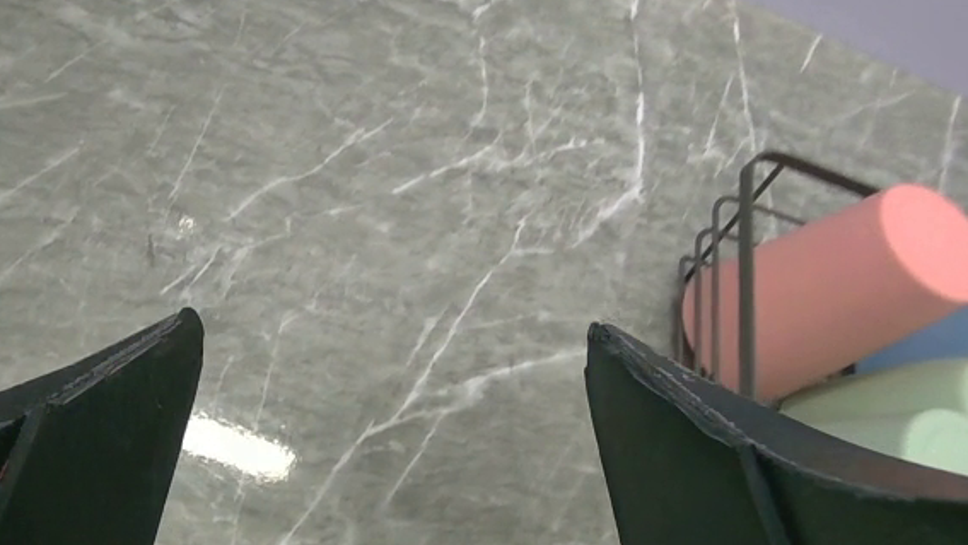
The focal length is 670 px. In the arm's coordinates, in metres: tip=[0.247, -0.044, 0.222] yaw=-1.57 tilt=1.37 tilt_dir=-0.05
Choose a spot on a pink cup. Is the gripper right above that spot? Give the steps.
Pink cup: pixel (856, 281)
Going straight down, the gripper lands at: (291, 483)
Error right in the picture ≈ 0.238 m
Error up in the picture ≈ 0.083 m
Picture right, in the arm's axes = (cos(yaw), sin(yaw)) = (cos(-1.57), sin(-1.57)) = (0.001, -1.000)
Picture up, in the arm's axes = (-sin(yaw), cos(yaw)) = (1.000, 0.001)
Move = error right × picture right + error up × picture up = 0.238 × (0.001, -1.000) + 0.083 × (1.000, 0.001) = (0.083, -0.238) m
Target = tip + move = (0.247, -0.044) + (0.083, -0.238) = (0.330, -0.282) m
Distance to move = √(0.083² + (-0.238)²) = 0.252 m
Lined up (within 0.02 m)? 0.252 ≥ 0.02, so no
